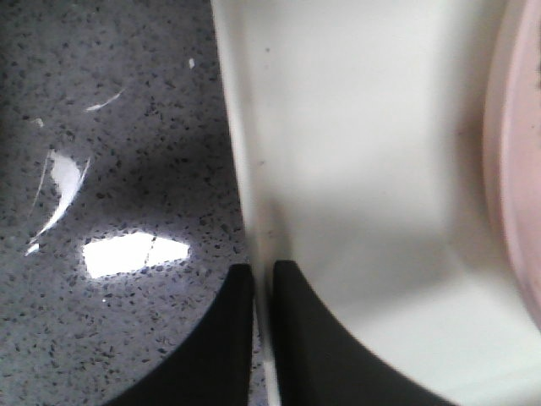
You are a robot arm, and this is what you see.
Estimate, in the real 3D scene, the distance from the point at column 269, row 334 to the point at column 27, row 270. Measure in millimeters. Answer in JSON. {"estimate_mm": 115}
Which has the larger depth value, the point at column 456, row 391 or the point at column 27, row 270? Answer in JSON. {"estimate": "point at column 27, row 270"}
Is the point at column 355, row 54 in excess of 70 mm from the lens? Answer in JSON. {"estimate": true}
